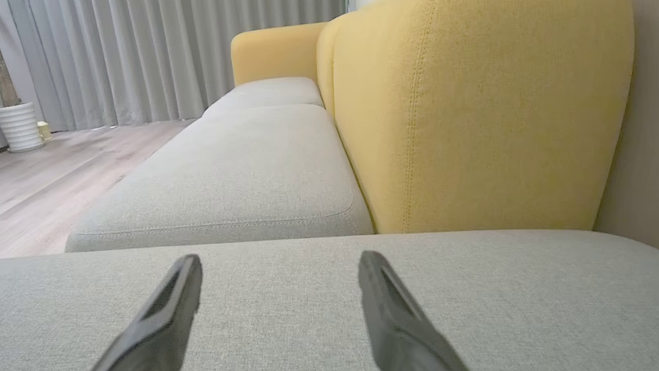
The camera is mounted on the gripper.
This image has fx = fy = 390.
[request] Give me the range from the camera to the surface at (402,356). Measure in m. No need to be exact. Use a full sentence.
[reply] Seen from the camera, the surface at (402,356) lies at a depth of 0.08 m.
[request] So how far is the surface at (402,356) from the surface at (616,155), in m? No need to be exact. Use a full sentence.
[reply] The segment joining the surface at (402,356) and the surface at (616,155) has a length of 0.66 m.
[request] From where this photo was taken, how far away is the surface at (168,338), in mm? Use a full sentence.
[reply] Measured from the camera, the surface at (168,338) is 76 mm away.
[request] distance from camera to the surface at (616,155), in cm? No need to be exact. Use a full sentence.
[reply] The surface at (616,155) is at a depth of 61 cm.
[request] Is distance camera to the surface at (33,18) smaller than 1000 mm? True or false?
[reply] False
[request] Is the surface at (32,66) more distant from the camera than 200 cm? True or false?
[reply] True
